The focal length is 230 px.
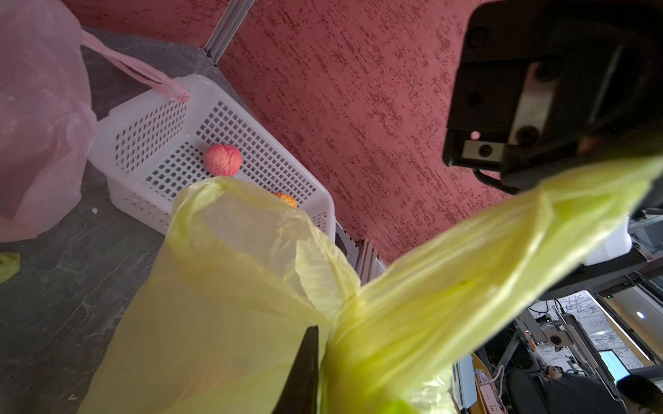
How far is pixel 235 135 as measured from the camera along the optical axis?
45.3 centimetres

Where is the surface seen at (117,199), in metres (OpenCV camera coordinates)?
(-0.258, -0.007, 0.284)

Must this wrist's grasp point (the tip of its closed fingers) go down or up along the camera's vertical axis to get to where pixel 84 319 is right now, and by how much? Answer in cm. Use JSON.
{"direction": "down", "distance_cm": 5.8}

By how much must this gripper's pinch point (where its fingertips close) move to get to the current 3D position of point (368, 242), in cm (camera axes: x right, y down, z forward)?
(13.7, 7.0, 71.4)

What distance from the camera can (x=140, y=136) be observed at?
30.2cm

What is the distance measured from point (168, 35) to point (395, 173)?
0.666 meters

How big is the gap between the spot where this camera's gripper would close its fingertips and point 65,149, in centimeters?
27.2

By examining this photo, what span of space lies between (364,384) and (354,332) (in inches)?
0.73

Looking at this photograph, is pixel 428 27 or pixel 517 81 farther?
pixel 428 27

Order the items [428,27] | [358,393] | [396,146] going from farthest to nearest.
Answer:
1. [396,146]
2. [428,27]
3. [358,393]

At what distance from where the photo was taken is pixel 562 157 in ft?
0.269

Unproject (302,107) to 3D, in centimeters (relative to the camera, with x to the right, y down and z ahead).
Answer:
(-7.9, -27.6, 69.6)

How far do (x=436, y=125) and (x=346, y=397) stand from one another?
0.671 m

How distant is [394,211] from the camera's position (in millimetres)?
749

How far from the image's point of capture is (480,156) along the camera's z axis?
11.9 centimetres

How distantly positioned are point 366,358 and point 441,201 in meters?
0.705

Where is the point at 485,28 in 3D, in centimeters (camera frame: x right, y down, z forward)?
(6.5, -6.9, 9.7)

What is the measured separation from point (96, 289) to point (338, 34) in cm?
66.7

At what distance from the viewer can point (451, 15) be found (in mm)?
527

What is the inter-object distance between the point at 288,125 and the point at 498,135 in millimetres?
686

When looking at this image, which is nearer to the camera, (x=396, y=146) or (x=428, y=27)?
(x=428, y=27)

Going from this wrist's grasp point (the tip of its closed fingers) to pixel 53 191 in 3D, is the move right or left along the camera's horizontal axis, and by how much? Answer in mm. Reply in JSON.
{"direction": "left", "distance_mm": 231}

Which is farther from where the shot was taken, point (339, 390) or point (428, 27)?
point (428, 27)

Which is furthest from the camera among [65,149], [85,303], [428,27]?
[428,27]

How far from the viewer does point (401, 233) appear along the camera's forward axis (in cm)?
77.4

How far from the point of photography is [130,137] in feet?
0.922

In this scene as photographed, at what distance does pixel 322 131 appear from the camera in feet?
2.327
